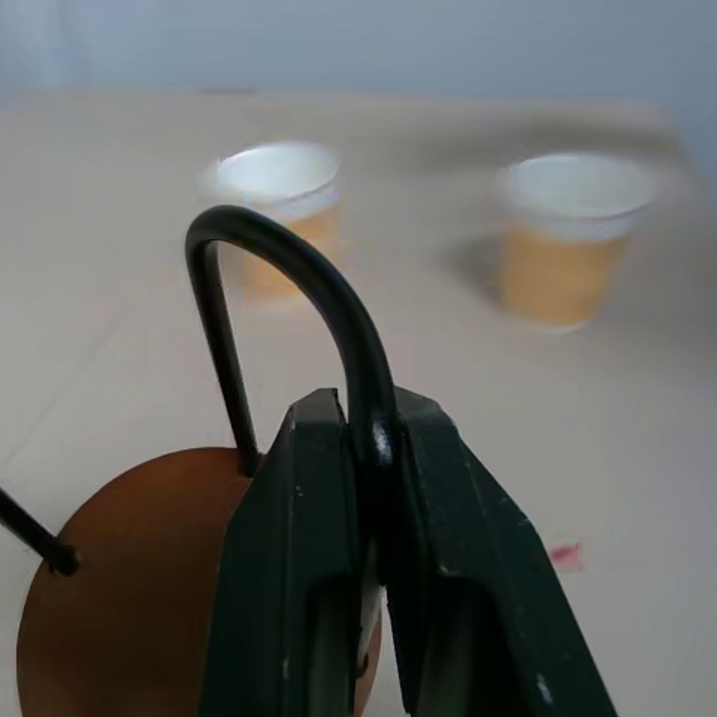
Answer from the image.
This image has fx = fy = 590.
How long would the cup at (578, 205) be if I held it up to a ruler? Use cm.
10.2 centimetres
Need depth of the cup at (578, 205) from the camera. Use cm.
30.4 centimetres
